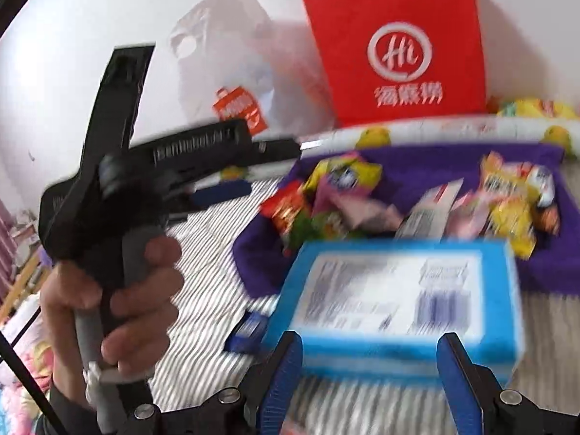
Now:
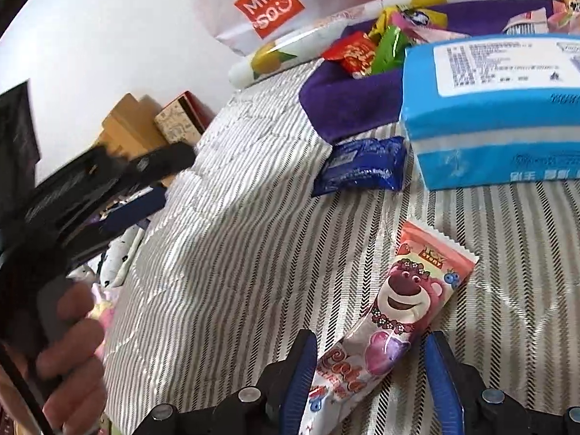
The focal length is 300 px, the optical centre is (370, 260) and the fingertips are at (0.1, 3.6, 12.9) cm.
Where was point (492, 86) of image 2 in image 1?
[325, 332]
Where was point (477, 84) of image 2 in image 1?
[318, 326]
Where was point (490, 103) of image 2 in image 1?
[320, 347]
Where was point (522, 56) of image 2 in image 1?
[376, 288]
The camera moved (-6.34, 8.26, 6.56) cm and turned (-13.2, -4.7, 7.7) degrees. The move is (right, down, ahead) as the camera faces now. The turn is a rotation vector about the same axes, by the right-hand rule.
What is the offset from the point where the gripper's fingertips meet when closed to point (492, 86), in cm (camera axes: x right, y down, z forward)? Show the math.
In image 1: (325, 332)
Lens distortion: too large to triangulate
Depth by eye ≈ 11.2 cm
Right of the camera ≈ 5.6 cm
Down from the camera ≈ -7.9 cm
From the fingertips = (right, down, depth) − fingertips = (5.6, -7.9, 11.2) − (0.1, 3.6, 12.9) = (5.5, -11.5, -1.7) cm
Would the fingertips close on that exact spot? no
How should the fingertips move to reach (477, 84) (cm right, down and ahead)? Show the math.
In image 1: (318, 326)
Lens distortion: too large to triangulate
Depth by eye ≈ 11.6 cm
Right of the camera ≈ 5.0 cm
Down from the camera ≈ -8.2 cm
From the fingertips = (right, down, depth) − fingertips = (5.0, -8.2, 11.6) − (0.1, 3.6, 12.9) = (4.9, -11.8, -1.3) cm
Would the fingertips close on that exact spot? no
